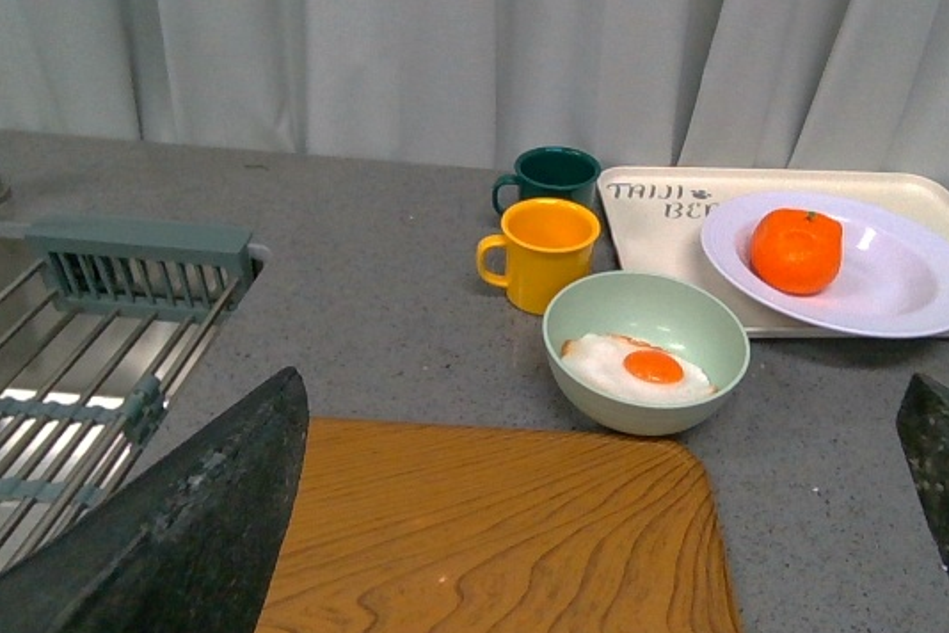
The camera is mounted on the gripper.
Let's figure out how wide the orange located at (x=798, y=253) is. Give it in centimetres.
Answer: 7.4 cm
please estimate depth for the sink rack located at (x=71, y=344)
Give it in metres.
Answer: 0.606 m
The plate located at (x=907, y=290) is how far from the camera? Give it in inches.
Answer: 23.8 in
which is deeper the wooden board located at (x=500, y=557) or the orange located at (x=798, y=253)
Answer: the orange
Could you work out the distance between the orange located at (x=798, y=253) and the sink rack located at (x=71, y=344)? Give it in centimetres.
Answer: 61.6 cm
